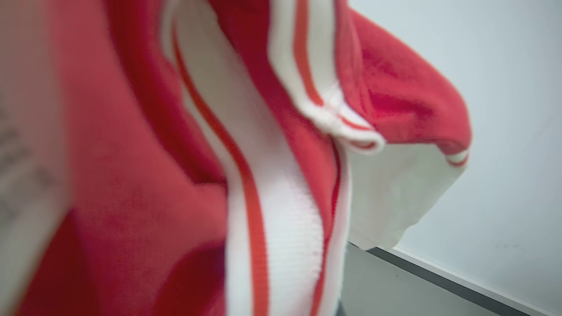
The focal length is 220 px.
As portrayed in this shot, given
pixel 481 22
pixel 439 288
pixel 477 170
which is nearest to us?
pixel 481 22

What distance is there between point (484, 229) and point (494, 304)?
8.91 inches

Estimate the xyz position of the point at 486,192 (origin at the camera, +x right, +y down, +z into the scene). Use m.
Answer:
(0.472, 0.040, 0.470)

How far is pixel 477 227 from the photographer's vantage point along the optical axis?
1.669ft

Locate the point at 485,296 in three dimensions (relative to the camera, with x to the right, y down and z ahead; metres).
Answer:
(0.555, 0.328, 0.543)

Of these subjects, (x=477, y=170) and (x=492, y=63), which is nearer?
(x=492, y=63)

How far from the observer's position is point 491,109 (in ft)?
1.353

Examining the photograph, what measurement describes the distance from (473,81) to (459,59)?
0.054 meters

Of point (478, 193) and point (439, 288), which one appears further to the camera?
point (439, 288)

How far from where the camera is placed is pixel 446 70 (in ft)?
1.435

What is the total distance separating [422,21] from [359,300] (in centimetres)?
69.1

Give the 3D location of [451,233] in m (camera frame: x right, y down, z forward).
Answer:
(0.455, 0.155, 0.555)

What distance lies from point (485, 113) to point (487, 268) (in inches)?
15.75

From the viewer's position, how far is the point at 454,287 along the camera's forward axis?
1.929ft

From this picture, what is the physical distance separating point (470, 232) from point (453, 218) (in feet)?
0.166

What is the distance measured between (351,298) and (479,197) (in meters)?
0.411

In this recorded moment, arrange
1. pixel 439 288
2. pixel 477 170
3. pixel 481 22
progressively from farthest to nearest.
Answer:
pixel 439 288
pixel 477 170
pixel 481 22

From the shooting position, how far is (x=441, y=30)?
418mm

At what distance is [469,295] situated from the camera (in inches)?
22.10

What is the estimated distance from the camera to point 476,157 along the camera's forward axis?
18.08 inches

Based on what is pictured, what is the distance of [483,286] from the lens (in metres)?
0.540

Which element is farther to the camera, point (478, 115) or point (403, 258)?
point (403, 258)

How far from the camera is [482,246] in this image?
0.515m
